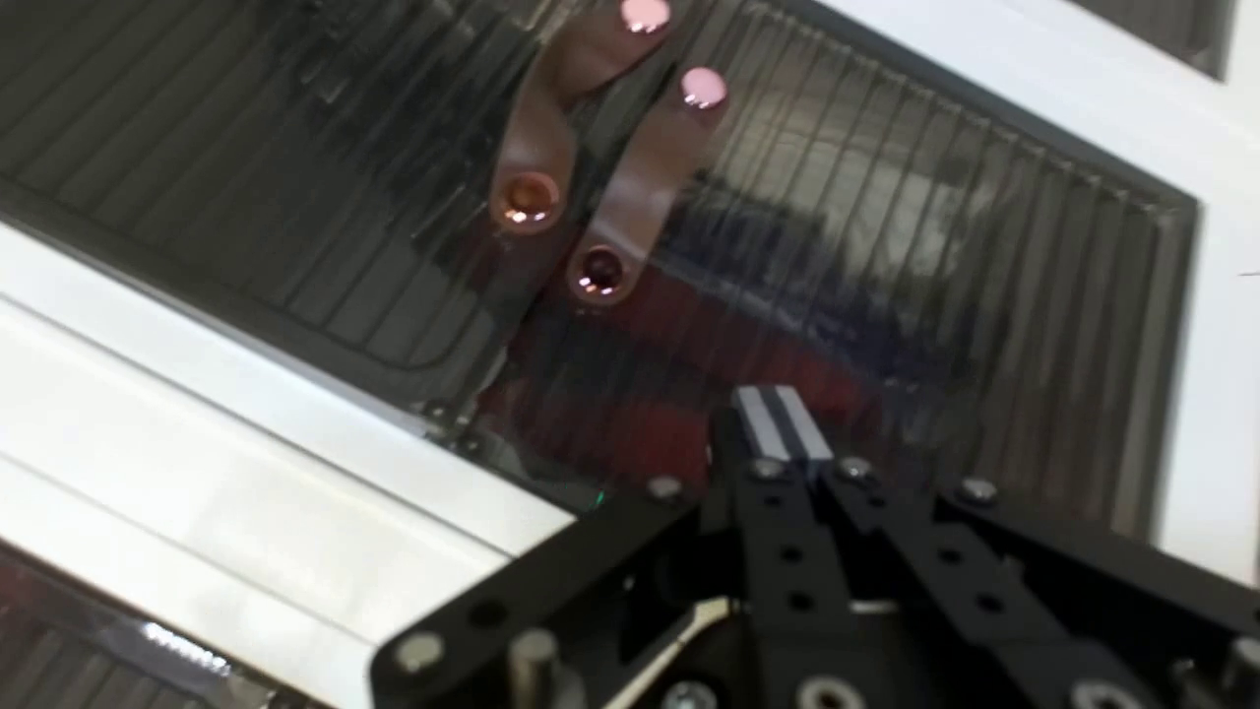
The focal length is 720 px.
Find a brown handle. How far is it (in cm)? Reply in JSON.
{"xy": [662, 159], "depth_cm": 20.6}
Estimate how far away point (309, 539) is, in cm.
17.1
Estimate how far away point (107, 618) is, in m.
0.160
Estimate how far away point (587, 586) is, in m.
0.096
